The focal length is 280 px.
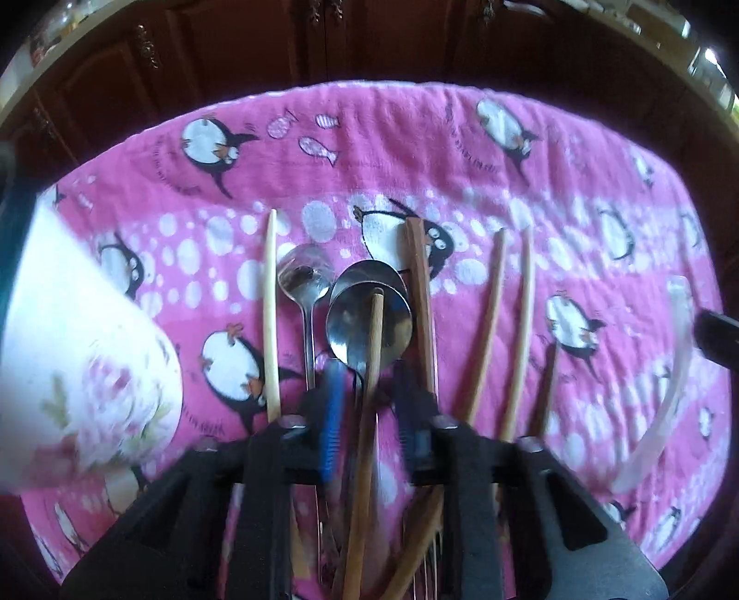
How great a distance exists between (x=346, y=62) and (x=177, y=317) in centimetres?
72.2

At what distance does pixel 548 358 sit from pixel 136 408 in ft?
0.66

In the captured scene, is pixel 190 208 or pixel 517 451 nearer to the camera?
pixel 517 451

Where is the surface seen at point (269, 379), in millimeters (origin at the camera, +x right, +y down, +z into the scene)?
(-44, 35, 122)

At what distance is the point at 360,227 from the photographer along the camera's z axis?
157 mm

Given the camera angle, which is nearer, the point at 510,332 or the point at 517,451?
the point at 517,451

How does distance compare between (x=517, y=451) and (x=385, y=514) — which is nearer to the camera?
(x=517, y=451)

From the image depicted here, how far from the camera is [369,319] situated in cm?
13.0

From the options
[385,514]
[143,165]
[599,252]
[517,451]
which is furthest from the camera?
[599,252]

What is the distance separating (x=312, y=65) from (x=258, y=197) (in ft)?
2.09

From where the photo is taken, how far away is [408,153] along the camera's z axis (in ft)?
0.50

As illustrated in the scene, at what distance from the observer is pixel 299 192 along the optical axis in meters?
0.15

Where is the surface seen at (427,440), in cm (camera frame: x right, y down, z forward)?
(1.8, 4.0, 7.5)

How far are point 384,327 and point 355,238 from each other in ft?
0.18

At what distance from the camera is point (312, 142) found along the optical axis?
144mm

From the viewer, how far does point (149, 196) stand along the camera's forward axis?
13.8cm

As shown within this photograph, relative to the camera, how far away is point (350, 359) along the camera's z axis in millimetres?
128

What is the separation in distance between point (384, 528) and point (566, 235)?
0.21m

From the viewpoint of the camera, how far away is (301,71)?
0.52 m

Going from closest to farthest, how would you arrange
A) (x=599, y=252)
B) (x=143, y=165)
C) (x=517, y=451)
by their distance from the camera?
(x=517, y=451), (x=143, y=165), (x=599, y=252)

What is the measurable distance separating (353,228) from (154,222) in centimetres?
13.1

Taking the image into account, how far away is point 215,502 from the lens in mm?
53

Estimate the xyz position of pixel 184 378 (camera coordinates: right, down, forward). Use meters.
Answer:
(-0.095, 0.040, 0.124)
